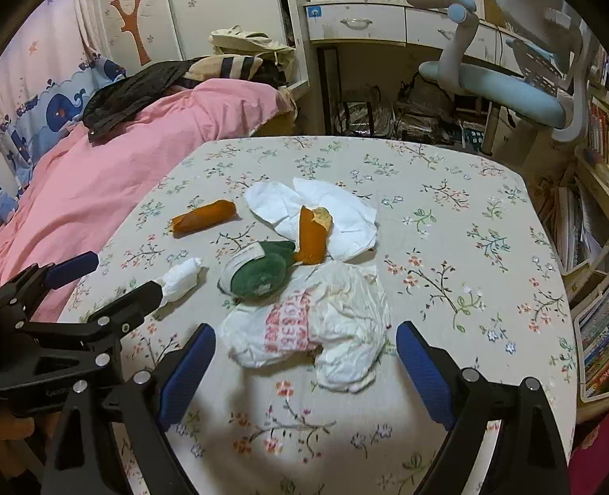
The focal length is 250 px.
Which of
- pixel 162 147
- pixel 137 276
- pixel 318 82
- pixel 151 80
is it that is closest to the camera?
pixel 137 276

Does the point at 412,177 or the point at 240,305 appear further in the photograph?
the point at 412,177

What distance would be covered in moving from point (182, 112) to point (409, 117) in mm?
1142

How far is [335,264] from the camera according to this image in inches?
5.80

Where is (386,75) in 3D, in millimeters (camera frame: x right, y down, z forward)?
(492, -1058, 1168)

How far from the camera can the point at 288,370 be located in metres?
0.132

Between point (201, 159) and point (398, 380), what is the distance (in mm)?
372

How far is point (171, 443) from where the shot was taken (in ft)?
0.324

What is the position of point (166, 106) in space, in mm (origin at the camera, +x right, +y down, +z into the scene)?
(-354, -369, 485)

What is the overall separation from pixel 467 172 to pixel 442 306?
196 mm

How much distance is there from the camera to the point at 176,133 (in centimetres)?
38.2

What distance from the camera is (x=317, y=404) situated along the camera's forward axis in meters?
0.116

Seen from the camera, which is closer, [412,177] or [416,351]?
[416,351]

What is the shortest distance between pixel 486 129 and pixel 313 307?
0.766 metres

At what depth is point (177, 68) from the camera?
1.732 feet

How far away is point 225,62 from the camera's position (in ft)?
1.779

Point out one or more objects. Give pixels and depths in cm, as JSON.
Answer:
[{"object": "crumpled white plastic bag", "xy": [317, 323], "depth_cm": 11.9}, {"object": "flat white paper", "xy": [337, 215], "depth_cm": 20.0}]

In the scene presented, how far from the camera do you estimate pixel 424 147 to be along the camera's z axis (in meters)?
0.286
